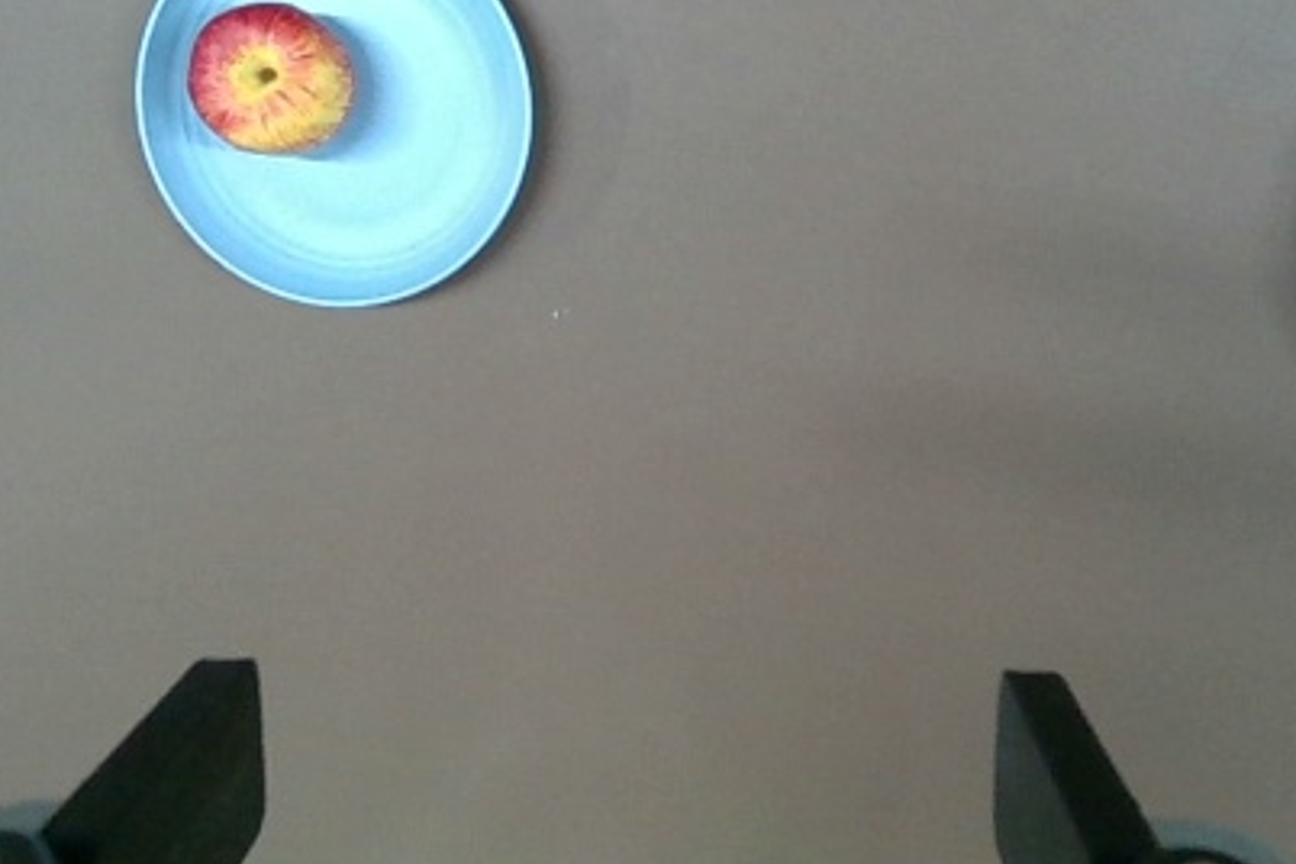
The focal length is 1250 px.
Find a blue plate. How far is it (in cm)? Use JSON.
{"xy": [353, 224], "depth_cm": 64.1}
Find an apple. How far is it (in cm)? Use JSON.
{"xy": [272, 78], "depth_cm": 56.9}
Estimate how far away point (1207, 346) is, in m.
0.638
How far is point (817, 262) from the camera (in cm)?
64.0
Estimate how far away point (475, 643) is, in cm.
69.1
